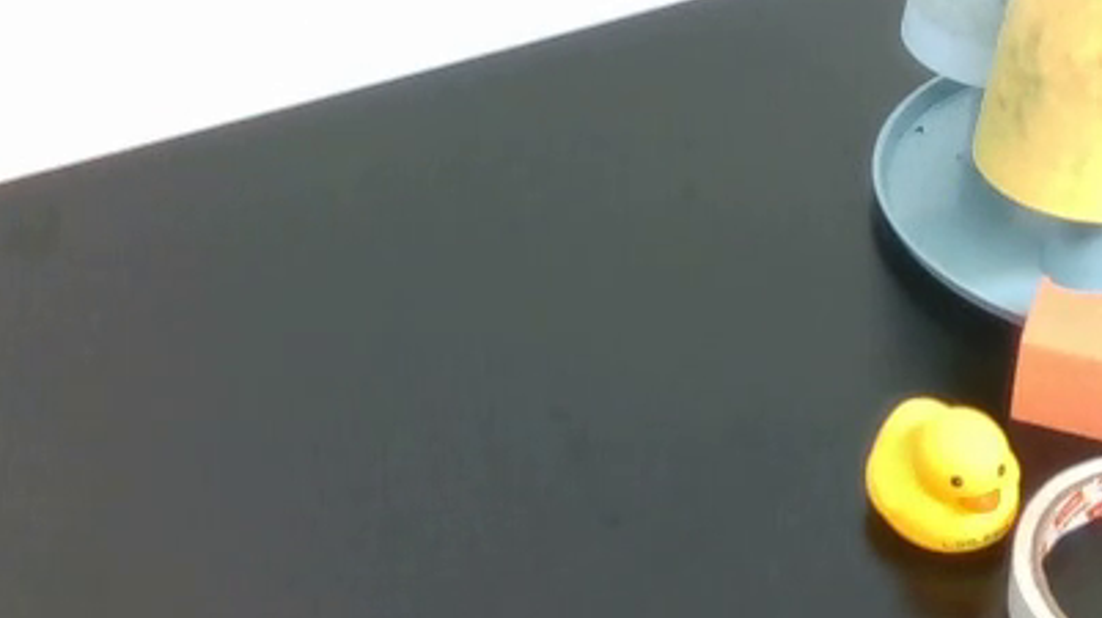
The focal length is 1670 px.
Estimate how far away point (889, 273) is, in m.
0.62
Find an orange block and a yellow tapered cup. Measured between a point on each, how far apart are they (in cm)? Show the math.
Orange block: pixel (1084, 339), depth ≈ 55.3 cm
Yellow tapered cup: pixel (1095, 116), depth ≈ 55.7 cm
Gap across the image ≈ 7.4 cm
Depth gap = 55.7 - 55.3 = 0.4 cm
Straight-line distance = sqrt(gap across the image^2 + depth gap^2) = sqrt(7.4^2 + 0.4^2) = 7.4 cm
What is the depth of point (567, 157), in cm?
67.8
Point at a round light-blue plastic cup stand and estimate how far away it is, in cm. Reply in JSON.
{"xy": [960, 229], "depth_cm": 63.4}
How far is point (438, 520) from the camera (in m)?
0.52
